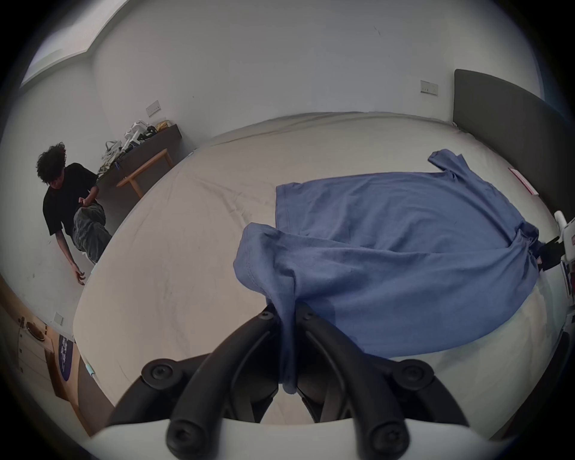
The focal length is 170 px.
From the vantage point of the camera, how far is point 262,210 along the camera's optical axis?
346 millimetres

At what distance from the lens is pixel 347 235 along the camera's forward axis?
0.772 feet

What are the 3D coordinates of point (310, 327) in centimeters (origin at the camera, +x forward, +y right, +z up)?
(7.8, 1.2, -5.0)

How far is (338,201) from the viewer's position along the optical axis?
31.0 centimetres

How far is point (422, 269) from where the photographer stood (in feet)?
0.539

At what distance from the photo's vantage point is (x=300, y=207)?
325 millimetres

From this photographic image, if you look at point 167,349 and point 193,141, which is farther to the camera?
point 193,141

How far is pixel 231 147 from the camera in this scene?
76.8 cm

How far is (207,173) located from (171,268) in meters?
0.419

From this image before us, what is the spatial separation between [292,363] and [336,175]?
1.290 ft

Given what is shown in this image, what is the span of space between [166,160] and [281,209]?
1.184 meters

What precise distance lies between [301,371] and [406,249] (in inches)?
8.14

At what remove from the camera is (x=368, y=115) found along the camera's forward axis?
0.812 m

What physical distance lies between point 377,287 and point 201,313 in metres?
0.238

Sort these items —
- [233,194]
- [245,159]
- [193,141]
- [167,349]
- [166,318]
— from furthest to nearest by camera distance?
[193,141] > [245,159] > [233,194] > [166,318] > [167,349]

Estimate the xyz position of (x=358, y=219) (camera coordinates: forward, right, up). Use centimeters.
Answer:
(26.0, 11.5, 1.9)

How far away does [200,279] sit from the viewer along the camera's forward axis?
25.5cm

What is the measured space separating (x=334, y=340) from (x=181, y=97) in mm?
1606

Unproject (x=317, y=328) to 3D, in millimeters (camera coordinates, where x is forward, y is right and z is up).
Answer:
(77, 15, -50)

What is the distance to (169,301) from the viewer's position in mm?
232

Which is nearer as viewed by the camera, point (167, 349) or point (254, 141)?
point (167, 349)

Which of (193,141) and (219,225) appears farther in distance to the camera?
(193,141)

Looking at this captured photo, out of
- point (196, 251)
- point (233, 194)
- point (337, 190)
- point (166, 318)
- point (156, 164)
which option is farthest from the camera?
point (156, 164)
